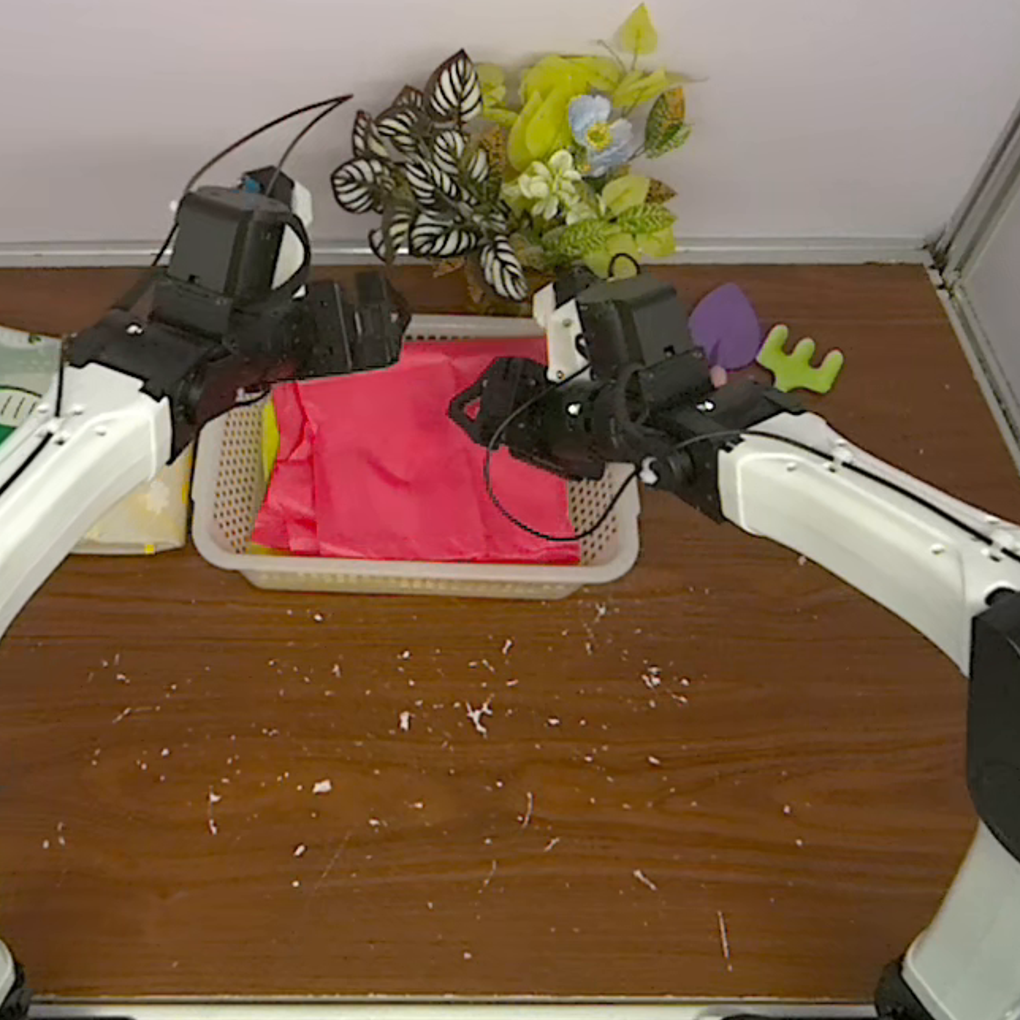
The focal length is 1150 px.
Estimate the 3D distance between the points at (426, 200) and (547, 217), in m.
0.102
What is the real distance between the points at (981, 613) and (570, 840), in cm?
44.9
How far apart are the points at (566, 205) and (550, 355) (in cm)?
17.1
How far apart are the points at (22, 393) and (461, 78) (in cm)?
48.3
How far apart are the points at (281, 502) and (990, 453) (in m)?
0.679
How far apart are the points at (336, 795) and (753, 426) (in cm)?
43.8
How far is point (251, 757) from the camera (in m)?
0.893
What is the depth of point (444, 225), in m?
0.957
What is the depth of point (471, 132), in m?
0.962
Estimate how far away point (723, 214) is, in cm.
121.8
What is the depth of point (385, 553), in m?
0.899
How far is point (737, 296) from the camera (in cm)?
118.1
